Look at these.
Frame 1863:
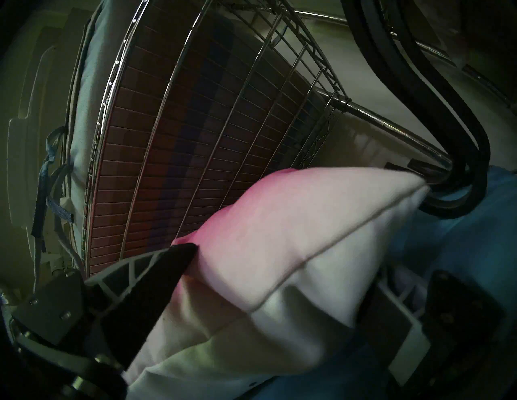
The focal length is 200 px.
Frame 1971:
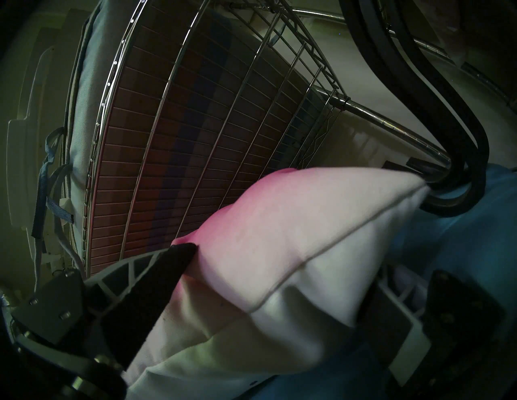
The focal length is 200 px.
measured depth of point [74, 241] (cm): 29
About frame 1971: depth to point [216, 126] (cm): 27
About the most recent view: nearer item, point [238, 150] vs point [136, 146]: point [136, 146]
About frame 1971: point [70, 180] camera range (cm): 24
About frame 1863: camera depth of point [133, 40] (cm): 13
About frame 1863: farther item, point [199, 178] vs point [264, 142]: point [264, 142]
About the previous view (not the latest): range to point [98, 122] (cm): 17
